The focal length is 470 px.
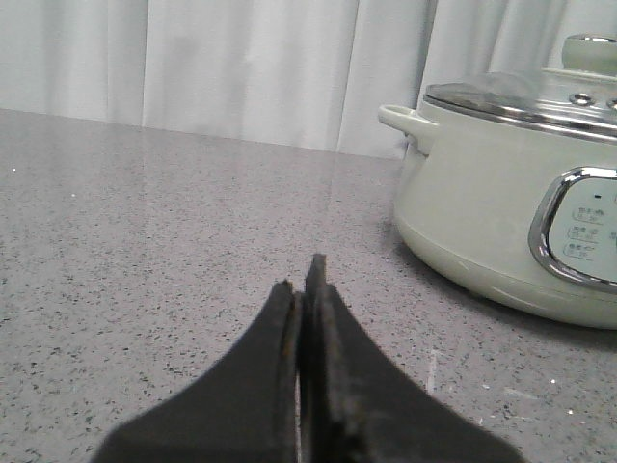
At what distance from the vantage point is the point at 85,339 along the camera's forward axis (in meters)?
0.255

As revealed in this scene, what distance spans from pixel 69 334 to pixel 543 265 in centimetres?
27.9

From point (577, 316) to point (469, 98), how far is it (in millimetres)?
160

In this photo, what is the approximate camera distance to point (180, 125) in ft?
2.492

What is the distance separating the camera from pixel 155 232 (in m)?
0.393

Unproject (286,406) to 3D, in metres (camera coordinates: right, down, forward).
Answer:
(-0.004, 0.033, 0.079)

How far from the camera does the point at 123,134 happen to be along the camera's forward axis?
698 millimetres

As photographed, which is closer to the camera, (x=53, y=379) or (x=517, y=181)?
(x=53, y=379)

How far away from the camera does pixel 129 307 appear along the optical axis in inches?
11.31

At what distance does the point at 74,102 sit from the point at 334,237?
21.07 inches

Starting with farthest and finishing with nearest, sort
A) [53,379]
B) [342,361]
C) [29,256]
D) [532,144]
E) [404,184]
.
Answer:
[404,184] > [29,256] > [532,144] > [53,379] > [342,361]

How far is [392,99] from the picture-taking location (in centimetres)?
75.3

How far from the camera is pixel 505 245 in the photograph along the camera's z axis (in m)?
0.310

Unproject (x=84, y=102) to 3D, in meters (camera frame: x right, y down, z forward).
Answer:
(-0.351, -0.168, 0.744)

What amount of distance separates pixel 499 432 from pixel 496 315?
0.118 metres

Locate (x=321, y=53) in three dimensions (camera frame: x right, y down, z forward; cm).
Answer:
(1.9, -24.0, 72.7)

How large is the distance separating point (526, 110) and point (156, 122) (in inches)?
23.57

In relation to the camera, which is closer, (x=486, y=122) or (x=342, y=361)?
(x=342, y=361)

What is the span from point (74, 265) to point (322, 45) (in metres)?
0.523

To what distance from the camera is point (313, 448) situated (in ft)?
0.268

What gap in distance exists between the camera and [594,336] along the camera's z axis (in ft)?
1.065

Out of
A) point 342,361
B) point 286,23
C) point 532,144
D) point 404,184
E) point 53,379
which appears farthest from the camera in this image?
point 286,23

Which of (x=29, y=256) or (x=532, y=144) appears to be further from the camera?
(x=29, y=256)
